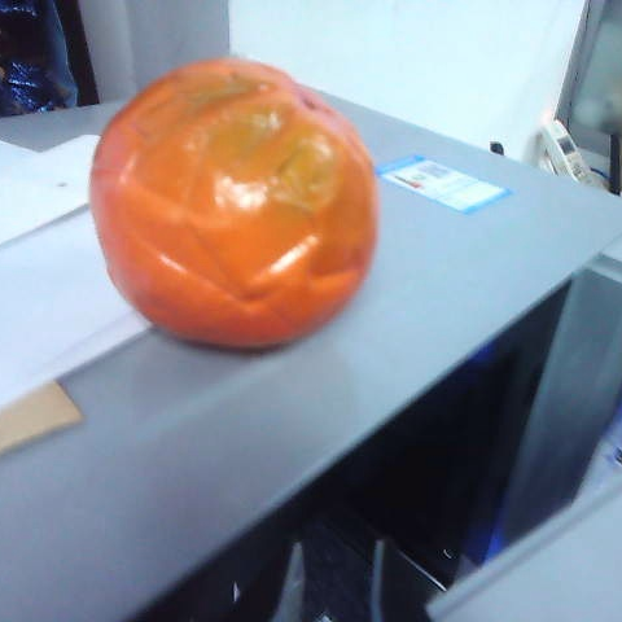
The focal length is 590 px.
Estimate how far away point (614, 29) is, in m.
1.00
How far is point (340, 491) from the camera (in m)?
0.15
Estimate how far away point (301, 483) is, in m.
0.14
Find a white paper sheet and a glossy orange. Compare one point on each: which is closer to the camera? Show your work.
White paper sheet: pixel (49, 310), depth ≈ 17.4 cm
Glossy orange: pixel (233, 184), depth ≈ 13.5 cm
Depths: 13.5 < 17.4
Answer: glossy orange
